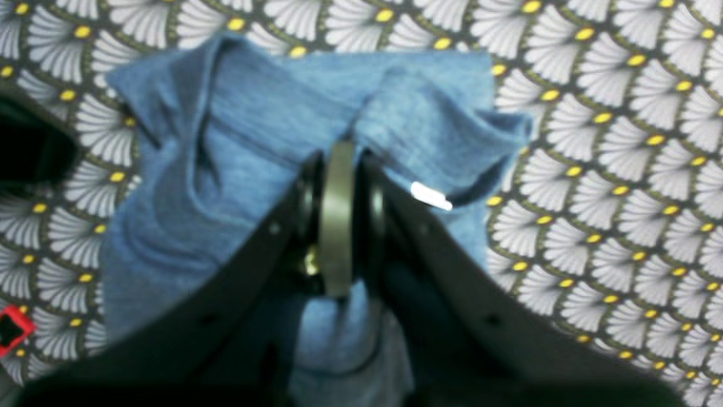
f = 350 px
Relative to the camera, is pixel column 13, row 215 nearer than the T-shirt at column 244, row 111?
No.

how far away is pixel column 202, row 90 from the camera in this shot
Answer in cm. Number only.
12.9

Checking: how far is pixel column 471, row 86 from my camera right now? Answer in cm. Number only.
14.9

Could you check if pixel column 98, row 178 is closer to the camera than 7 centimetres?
No.

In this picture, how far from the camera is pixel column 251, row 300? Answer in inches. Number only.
2.5

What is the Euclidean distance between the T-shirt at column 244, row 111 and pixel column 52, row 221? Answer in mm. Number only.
113

